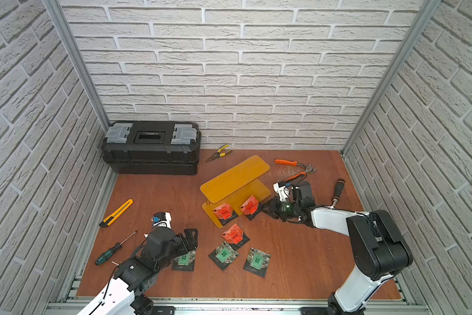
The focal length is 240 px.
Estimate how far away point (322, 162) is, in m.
1.199
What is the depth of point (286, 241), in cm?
92.8
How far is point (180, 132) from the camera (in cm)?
105.3
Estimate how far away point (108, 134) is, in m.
1.038
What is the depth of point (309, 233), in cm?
94.8
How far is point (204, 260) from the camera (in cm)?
88.0
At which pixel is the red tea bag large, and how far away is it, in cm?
(224, 212), 98.8 cm
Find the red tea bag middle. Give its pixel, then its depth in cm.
(234, 236), 93.3 cm
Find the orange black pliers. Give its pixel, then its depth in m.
(309, 168), 1.148 m
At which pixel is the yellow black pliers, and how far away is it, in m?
(219, 154), 1.204 m
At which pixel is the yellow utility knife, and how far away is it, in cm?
(111, 218), 96.9 cm
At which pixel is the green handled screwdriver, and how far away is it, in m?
(106, 254), 0.865 m
